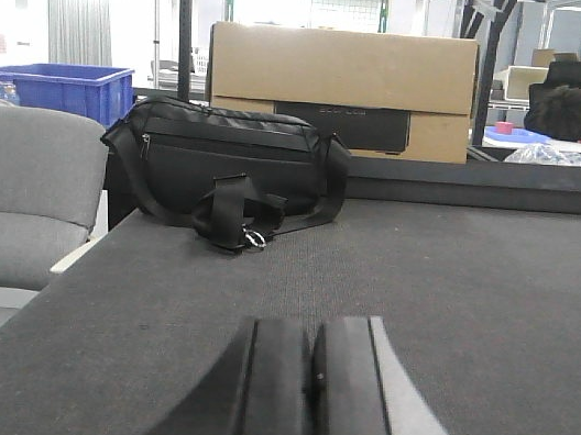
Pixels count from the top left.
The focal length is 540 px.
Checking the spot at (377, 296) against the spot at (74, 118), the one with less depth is the spot at (377, 296).
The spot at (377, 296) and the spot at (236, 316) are 6.1 inches apart.
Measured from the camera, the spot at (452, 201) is 37.3 inches away.
